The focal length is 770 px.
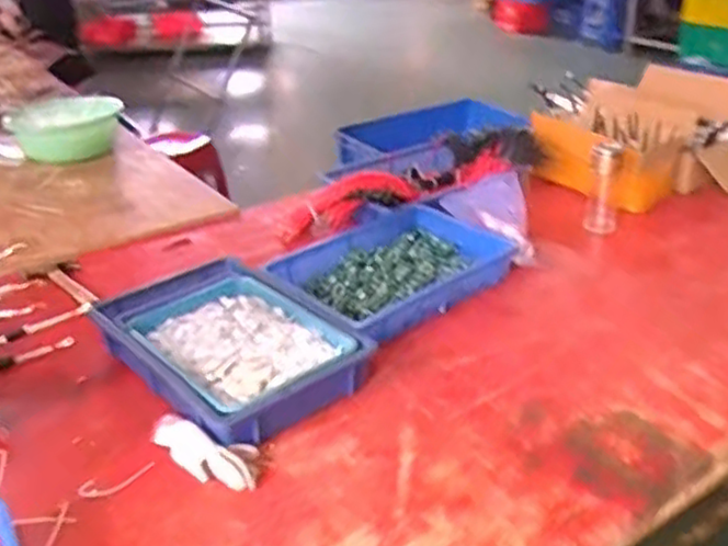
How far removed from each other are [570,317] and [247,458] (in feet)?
2.178

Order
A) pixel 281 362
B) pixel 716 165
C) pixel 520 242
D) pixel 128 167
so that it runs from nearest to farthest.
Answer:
pixel 281 362, pixel 520 242, pixel 716 165, pixel 128 167

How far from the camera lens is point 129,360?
1.275 meters

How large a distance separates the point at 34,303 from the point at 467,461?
0.813 m

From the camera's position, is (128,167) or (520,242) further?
(128,167)

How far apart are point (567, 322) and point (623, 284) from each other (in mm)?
287

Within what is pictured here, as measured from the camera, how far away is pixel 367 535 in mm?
966

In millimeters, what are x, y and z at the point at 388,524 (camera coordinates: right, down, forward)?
(32, 320, 981)

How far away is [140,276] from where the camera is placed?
1.739 m

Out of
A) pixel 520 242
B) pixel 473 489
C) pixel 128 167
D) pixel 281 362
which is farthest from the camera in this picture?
pixel 128 167

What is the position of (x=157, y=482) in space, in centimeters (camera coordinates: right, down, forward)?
(-28.2, 28.7, 106.7)

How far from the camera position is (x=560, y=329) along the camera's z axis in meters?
1.365

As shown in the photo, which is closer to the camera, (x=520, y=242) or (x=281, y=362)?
(x=281, y=362)

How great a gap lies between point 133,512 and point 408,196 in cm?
90.8

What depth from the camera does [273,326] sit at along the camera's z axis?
129.1 cm

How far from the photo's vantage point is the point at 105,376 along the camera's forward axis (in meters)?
1.282

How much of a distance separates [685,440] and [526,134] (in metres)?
0.979

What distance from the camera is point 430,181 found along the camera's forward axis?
176.3cm

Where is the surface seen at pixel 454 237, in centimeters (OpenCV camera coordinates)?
(18.7, -7.4, 158.9)

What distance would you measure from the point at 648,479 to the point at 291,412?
511mm

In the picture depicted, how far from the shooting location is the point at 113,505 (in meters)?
1.038

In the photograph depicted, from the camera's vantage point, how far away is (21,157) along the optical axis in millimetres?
2227

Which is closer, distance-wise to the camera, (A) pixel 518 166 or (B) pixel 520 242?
(B) pixel 520 242
